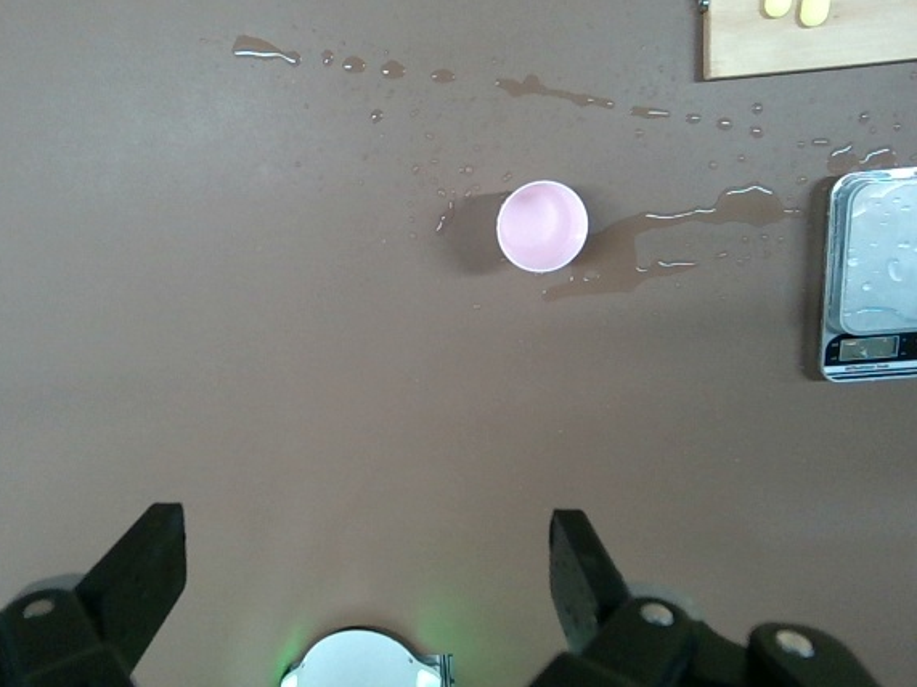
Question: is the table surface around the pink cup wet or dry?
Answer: wet

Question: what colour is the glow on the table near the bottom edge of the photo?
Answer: green

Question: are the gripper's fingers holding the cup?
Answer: no, they're not touching it

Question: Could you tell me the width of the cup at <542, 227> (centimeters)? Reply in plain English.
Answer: The physical width of the cup at <542, 227> comes out to 8.2 cm.

